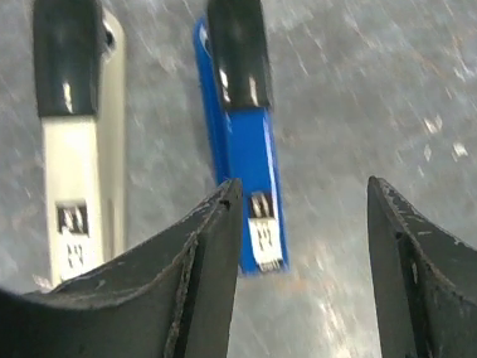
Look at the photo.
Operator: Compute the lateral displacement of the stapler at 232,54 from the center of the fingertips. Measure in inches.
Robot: Left: 1.4 in
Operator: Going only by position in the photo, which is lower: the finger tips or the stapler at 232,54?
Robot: The finger tips
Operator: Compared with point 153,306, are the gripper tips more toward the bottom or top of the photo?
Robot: Top
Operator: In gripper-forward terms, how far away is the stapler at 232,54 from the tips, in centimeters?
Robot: 9.5 cm
